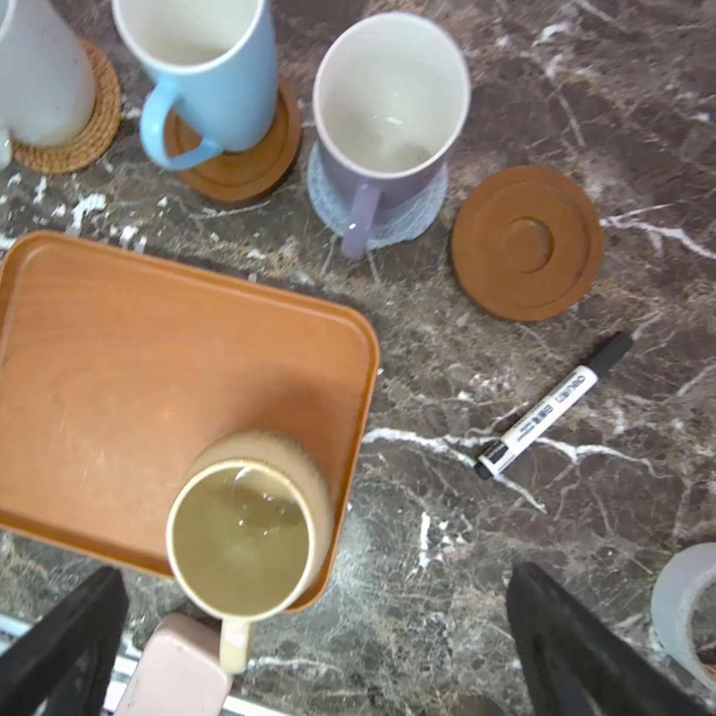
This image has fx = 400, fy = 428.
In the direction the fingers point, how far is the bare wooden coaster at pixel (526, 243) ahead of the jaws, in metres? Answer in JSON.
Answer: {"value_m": 0.25}
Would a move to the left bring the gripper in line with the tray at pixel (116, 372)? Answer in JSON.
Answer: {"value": true}
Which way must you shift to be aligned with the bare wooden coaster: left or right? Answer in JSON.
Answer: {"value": "right"}
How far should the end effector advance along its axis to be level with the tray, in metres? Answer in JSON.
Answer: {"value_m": 0.22}
